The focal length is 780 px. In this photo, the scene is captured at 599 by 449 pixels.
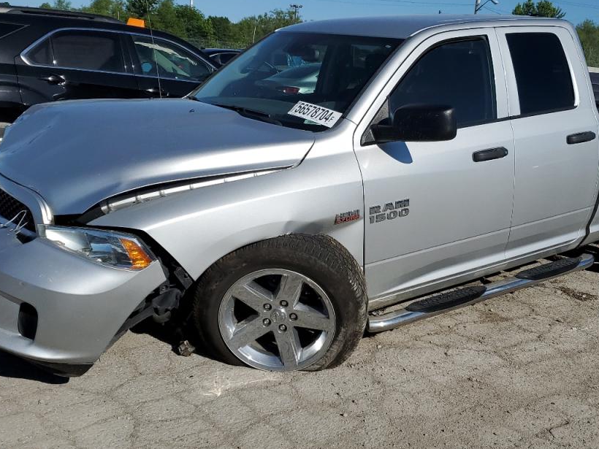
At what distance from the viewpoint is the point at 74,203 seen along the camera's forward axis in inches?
133

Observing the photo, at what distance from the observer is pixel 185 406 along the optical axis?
3.60 m

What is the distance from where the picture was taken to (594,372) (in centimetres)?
415

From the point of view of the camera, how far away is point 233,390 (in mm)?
3735

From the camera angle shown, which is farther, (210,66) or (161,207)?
(210,66)

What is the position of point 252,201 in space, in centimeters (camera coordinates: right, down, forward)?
(-21, -10, 356)

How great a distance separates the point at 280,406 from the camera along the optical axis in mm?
3619

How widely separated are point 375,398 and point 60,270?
1578 mm

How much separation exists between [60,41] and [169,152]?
14.9ft

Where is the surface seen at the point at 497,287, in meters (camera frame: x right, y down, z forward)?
(1.20, 0.38, 4.66)

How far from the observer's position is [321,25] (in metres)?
4.94

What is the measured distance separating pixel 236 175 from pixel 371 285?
0.97 meters

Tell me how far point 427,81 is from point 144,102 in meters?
1.62

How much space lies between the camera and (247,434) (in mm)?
3386

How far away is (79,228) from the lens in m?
3.36

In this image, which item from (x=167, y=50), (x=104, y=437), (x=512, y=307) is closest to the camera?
(x=104, y=437)

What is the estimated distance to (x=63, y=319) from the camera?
10.7 ft

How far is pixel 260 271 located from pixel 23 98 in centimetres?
449

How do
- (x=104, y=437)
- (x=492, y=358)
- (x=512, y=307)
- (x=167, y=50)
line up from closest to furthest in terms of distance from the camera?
(x=104, y=437) < (x=492, y=358) < (x=512, y=307) < (x=167, y=50)

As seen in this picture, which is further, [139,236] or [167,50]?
[167,50]

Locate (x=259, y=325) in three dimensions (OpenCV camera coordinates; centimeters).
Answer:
(-19, 49, 378)

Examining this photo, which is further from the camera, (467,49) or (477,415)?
(467,49)

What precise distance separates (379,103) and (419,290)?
3.56 ft
